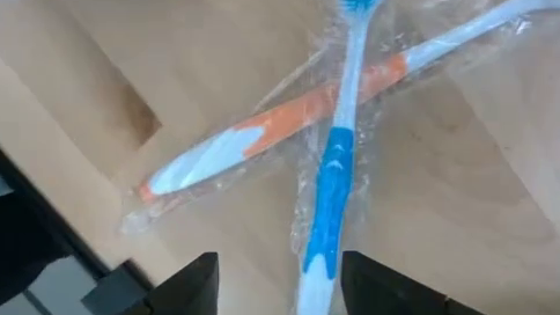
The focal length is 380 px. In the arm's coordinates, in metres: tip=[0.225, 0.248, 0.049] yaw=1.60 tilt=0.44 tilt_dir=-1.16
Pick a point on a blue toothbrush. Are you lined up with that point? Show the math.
Blue toothbrush: at (332, 212)
Spot straight below the gripper: (312, 205)
Gap right in the image ≈ 0.008 m
Gap up in the image ≈ -0.001 m
Image right, in the arm's axes = (cos(yaw), sin(yaw)) = (cos(1.60), sin(1.60)) = (-0.029, 1.000)
Image up, in the arm's axes = (-sin(yaw), cos(yaw)) = (-1.000, -0.029)
Move = gap right × image right + gap up × image up = 0.008 × (-0.029, 1.000) + (-0.001) × (-1.000, -0.029) = (0.001, 0.008) m
Target = tip + move = (0.225, 0.248) + (0.001, 0.008) = (0.226, 0.256) m
Length of the move = √(0.001² + 0.008²) = 0.008 m
Lined up (within 0.02 m)? 0.008 < 0.02, so yes
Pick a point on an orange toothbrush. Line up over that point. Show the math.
Orange toothbrush: at (270, 130)
Spot straight below the gripper: (312, 205)
Gap right in the image ≈ -0.019 m
Gap up in the image ≈ 0.025 m
Image right, in the arm's axes = (cos(yaw), sin(yaw)) = (cos(1.60), sin(1.60)) = (-0.029, 1.000)
Image up, in the arm's axes = (-sin(yaw), cos(yaw)) = (-1.000, -0.029)
Move = gap right × image right + gap up × image up = -0.019 × (-0.029, 1.000) + 0.025 × (-1.000, -0.029) = (-0.024, -0.020) m
Target = tip + move = (0.225, 0.248) + (-0.024, -0.020) = (0.201, 0.228) m
Length of the move = √((-0.024)² + (-0.020)²) = 0.031 m
Lined up already (within 0.02 m)? 0.031 ≥ 0.02, so no
